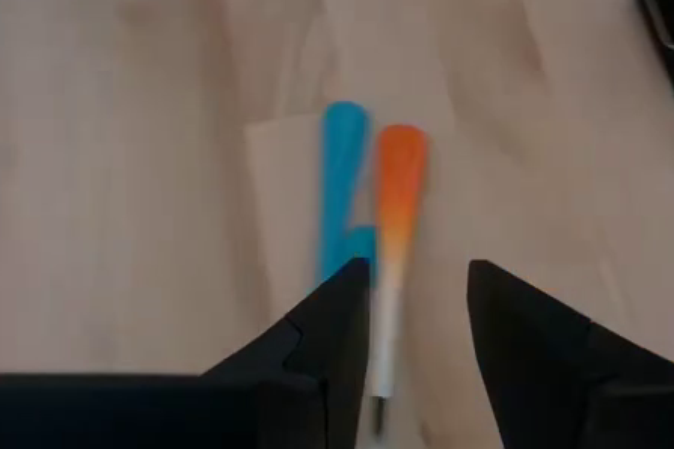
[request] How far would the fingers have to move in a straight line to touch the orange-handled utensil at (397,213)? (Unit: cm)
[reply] 8.1 cm.
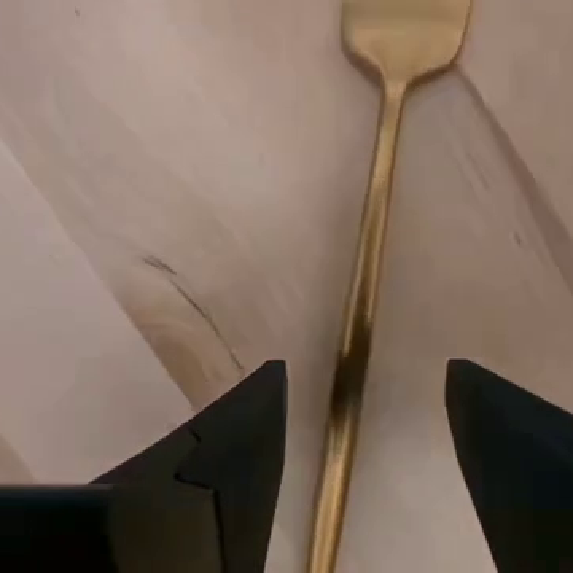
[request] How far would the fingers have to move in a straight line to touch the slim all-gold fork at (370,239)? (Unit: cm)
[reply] 3.0 cm.
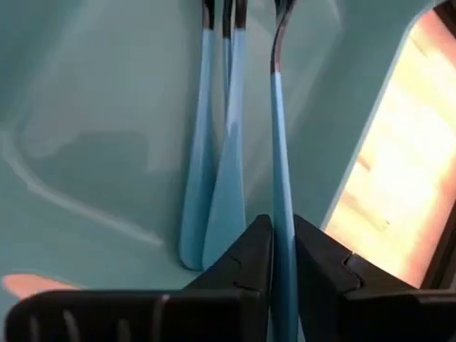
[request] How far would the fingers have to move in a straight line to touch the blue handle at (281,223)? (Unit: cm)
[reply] 1.9 cm.
